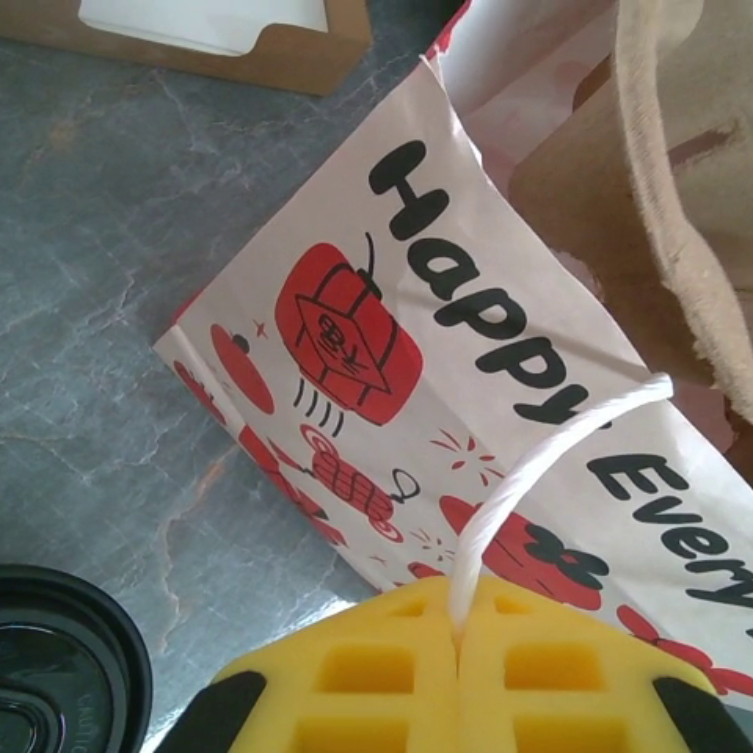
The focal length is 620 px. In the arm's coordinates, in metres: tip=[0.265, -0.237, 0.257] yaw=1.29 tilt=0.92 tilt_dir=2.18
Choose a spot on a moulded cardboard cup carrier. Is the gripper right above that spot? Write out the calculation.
Moulded cardboard cup carrier: at (723, 204)
Where the gripper would land: (124, 546)
Error right in the picture ≈ 0.098 m
Error up in the picture ≈ 0.097 m
Picture right, in the arm's axes = (cos(yaw), sin(yaw)) = (cos(1.29), sin(1.29)) = (0.277, 0.961)
Picture up, in the arm's axes = (-sin(yaw), cos(yaw)) = (-0.961, 0.277)
Move = error right * picture right + error up * picture up = 0.098 * (0.277, 0.961) + 0.097 * (-0.961, 0.277) = (-0.066, 0.121) m
Target = tip + move = (0.265, -0.237) + (-0.066, 0.121) = (0.199, -0.116) m
Length of the move = sqrt((-0.066)^2 + 0.121^2) = 0.138 m
Lined up (within 0.02 m)? 0.138 >= 0.02, so no
